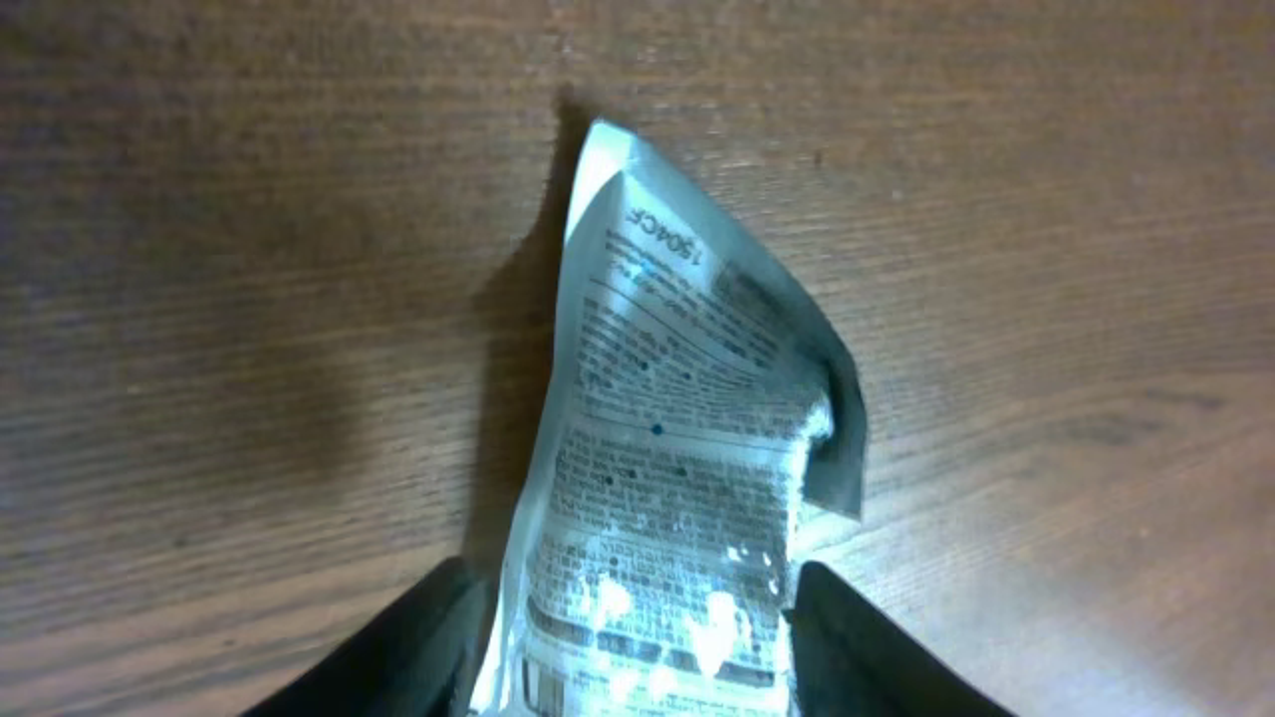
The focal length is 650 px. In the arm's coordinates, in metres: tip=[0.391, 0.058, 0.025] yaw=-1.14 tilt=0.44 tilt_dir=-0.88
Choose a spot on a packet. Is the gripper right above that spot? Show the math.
Packet: pixel (706, 421)
Where the gripper would land: (560, 491)
Error right in the picture ≈ 0.016 m
Error up in the picture ≈ 0.022 m
Picture right, in the arm's axes = (cos(yaw), sin(yaw)) = (cos(-1.14), sin(-1.14)) = (0.418, -0.909)
Picture up, in the arm's axes = (-sin(yaw), cos(yaw)) = (0.909, 0.418)
Move = error right × picture right + error up × picture up = 0.016 × (0.418, -0.909) + 0.022 × (0.909, 0.418) = (0.027, -0.005) m
Target = tip + move = (0.391, 0.058) + (0.027, -0.005) = (0.418, 0.053) m
Distance to move = √(0.027² + (-0.005)²) = 0.027 m
Lined up (within 0.02 m)? 0.027 ≥ 0.02, so no
